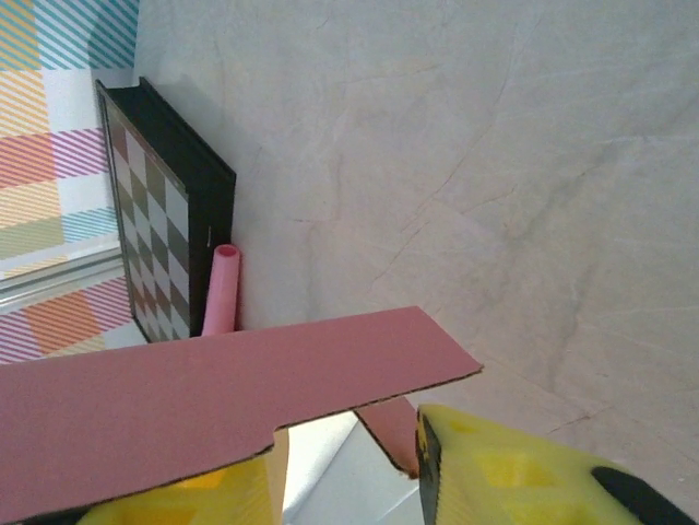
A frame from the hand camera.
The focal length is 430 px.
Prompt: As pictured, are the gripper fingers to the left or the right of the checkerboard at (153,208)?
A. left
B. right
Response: B. right

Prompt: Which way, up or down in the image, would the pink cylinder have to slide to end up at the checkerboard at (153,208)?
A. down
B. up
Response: B. up

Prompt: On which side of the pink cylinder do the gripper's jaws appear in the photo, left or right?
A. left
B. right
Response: B. right

